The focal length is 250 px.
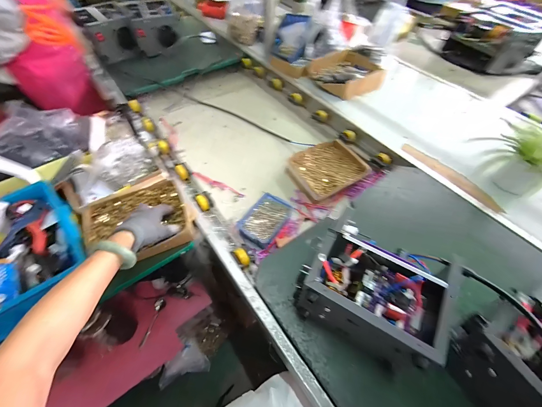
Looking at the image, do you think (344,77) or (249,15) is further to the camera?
(249,15)

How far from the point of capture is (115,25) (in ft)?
3.256

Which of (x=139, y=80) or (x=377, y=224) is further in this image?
(x=139, y=80)

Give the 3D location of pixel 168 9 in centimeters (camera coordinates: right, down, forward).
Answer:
(-45.8, -86.4, 110.3)

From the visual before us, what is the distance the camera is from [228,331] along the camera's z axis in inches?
45.24

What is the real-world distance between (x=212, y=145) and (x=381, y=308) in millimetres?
743

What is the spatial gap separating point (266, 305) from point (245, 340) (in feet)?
2.506

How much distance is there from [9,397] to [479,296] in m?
0.693

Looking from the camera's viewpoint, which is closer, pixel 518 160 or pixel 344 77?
pixel 518 160

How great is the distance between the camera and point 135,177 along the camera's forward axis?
25.68 inches

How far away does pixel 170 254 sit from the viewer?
58.1 cm

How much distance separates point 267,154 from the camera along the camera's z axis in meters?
0.916

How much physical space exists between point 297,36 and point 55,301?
1.137 m

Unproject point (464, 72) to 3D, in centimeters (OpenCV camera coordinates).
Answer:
(85.5, -57.9, 109.2)

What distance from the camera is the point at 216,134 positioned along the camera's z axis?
0.934 m

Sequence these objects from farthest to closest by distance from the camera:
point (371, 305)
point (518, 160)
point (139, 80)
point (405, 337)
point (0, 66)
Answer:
point (139, 80)
point (0, 66)
point (518, 160)
point (371, 305)
point (405, 337)

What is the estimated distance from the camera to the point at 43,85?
924mm

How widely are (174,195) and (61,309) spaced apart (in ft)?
1.102

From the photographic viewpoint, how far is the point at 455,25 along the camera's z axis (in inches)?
45.38

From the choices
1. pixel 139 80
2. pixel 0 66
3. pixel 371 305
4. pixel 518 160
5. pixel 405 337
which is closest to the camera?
pixel 405 337

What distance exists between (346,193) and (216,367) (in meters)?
0.947

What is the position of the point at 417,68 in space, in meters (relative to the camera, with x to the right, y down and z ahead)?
(0.714, -0.657, 1.207)

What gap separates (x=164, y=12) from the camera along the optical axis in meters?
1.070
